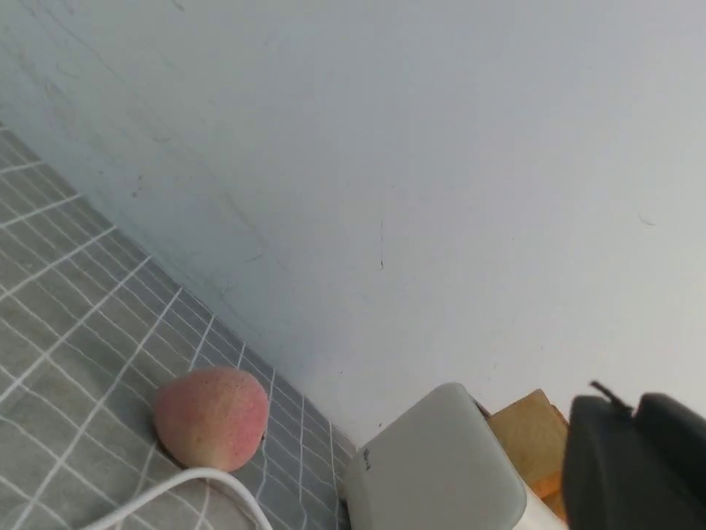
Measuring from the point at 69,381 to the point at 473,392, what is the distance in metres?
0.520

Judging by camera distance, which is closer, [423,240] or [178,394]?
[178,394]

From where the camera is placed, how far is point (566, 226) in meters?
0.784

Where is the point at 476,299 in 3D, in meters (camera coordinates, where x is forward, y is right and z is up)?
(0.804, 0.150, -0.042)

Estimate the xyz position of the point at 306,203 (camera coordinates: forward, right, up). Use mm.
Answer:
(763, -53, 70)

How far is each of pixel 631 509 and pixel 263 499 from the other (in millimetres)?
491

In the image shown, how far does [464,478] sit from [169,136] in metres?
0.473

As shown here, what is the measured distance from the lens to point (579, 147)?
760 mm

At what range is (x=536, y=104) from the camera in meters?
0.746

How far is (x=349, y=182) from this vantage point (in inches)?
29.90

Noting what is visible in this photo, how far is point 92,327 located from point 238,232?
0.267 m

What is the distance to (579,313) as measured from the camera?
2.672 ft

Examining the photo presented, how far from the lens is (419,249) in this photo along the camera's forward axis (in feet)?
2.572

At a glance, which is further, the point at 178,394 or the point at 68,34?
the point at 68,34

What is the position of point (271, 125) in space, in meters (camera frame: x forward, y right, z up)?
(0.739, -0.090, 0.154)

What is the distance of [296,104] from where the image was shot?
0.734m

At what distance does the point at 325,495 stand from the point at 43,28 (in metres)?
0.555

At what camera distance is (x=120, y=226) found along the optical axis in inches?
29.58

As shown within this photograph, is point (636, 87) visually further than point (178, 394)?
Yes

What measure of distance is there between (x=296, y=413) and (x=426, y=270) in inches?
8.87

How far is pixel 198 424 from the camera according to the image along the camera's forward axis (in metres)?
0.454
